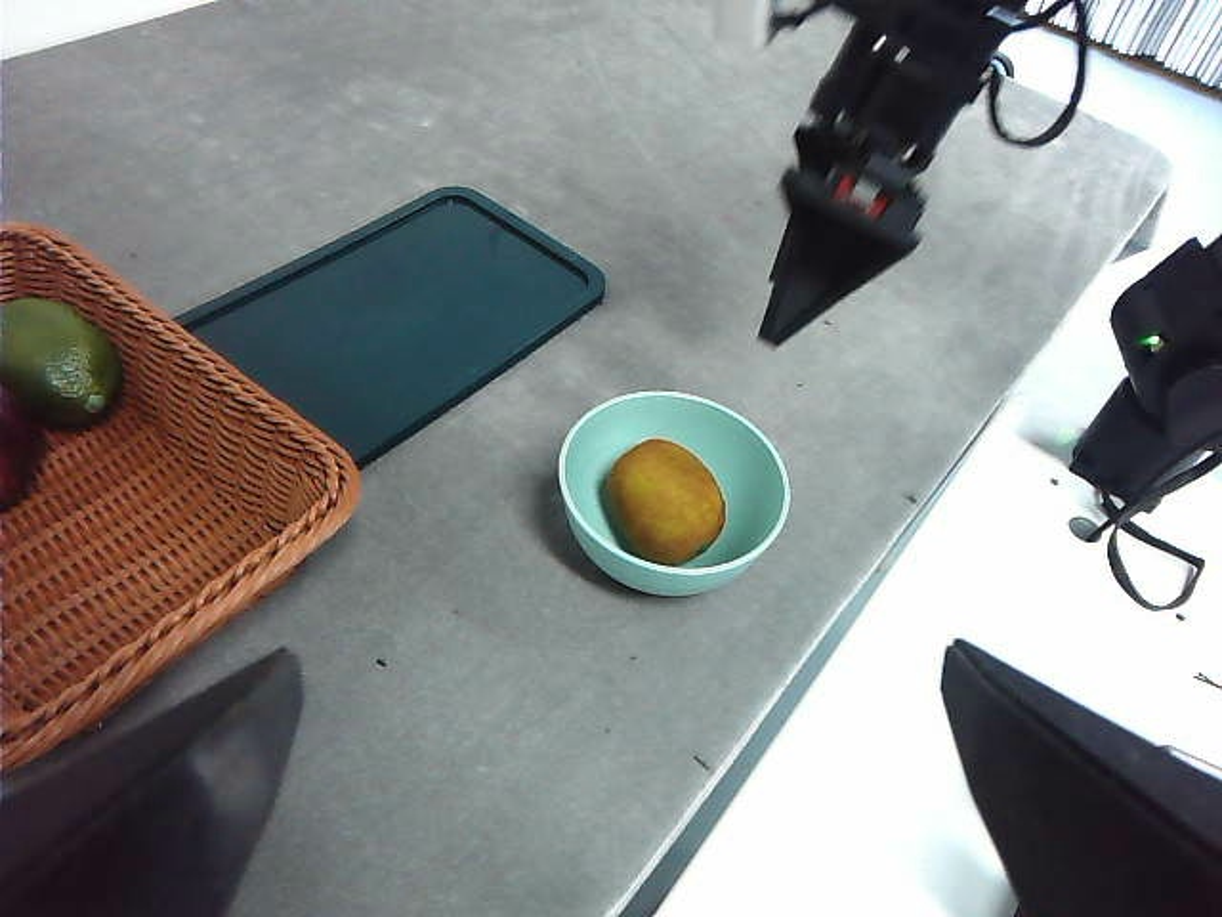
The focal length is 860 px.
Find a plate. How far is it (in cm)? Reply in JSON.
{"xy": [390, 318], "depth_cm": 56.5}
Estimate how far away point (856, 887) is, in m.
0.381
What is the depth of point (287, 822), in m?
0.363
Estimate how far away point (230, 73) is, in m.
0.735
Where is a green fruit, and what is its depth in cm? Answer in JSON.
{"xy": [60, 362], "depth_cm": 43.1}
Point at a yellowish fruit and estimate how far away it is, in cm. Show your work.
Pixel: (663, 499)
Edges: (629, 449), (696, 556)
Span in pixels = sqrt((696 - 629)^2 + (556 - 449)^2) = 126 px
True span ≈ 6.9 cm
Distance = focal length * true span / span in pixels = 860 * 6.9 / 126 = 47.1 cm
